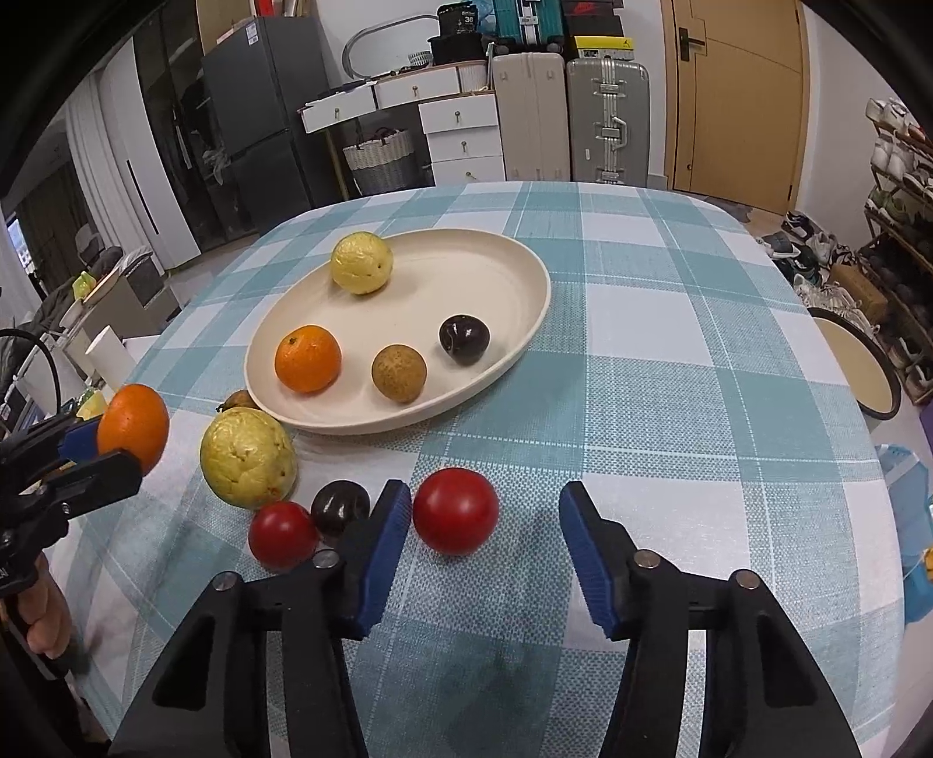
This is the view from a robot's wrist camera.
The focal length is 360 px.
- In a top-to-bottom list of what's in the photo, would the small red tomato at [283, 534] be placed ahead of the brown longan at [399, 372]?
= no
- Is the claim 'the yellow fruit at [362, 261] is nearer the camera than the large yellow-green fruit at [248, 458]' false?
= yes
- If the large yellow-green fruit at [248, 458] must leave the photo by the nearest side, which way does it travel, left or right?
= left
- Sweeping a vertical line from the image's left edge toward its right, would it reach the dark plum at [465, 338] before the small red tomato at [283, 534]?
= no
